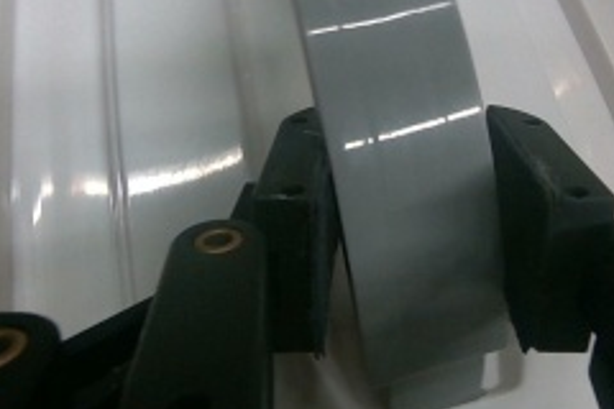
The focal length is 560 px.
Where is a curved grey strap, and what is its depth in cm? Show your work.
Position in the image: (382, 26)
Opposite edges: (327, 150), (482, 116)
Apparent span = √((482 - 327)² + (150 - 116)²) = 159 px
Real span ≈ 2.4 cm
Depth = focal length · real span / apparent span = 560 · 2.4 / 159 = 8.5 cm
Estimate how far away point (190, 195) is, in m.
0.116
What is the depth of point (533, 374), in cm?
11.2
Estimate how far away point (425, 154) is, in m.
0.082
